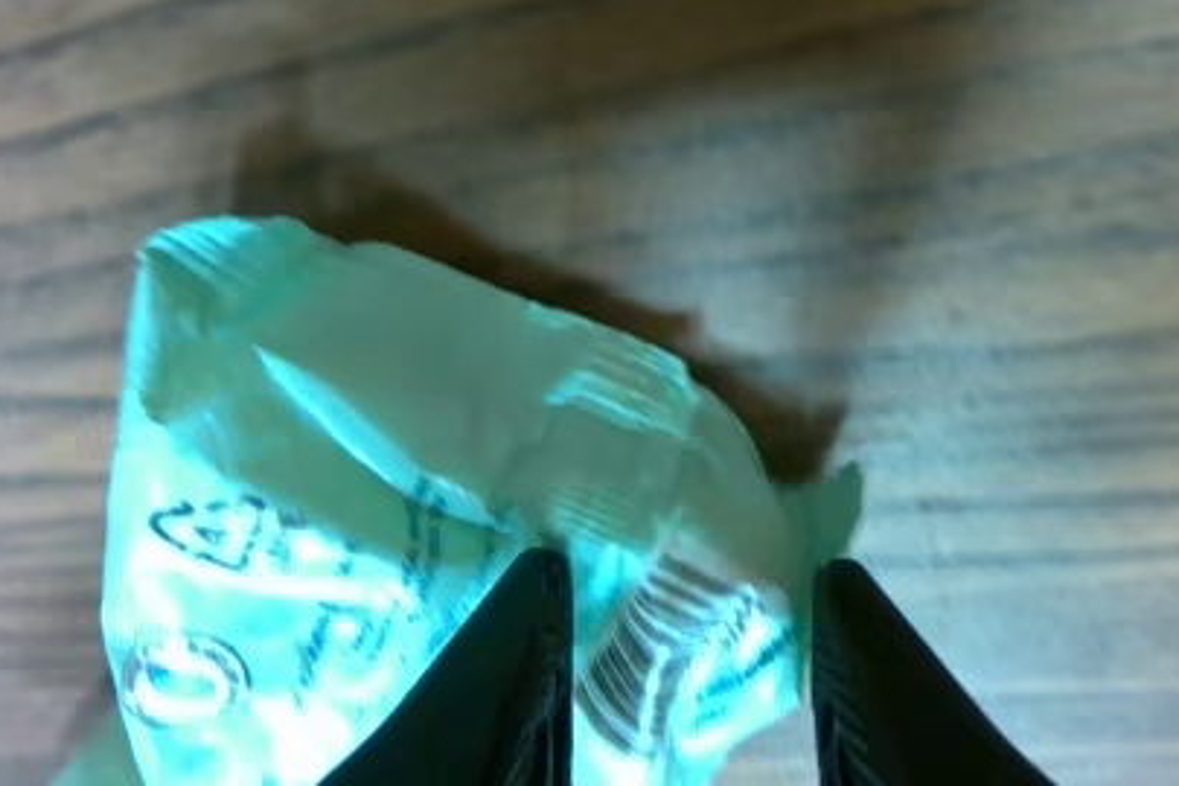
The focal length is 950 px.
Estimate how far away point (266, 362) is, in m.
0.087
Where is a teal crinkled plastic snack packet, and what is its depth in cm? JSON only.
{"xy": [394, 426], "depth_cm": 8.6}
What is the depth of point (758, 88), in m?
0.083
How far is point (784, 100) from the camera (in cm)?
8.4
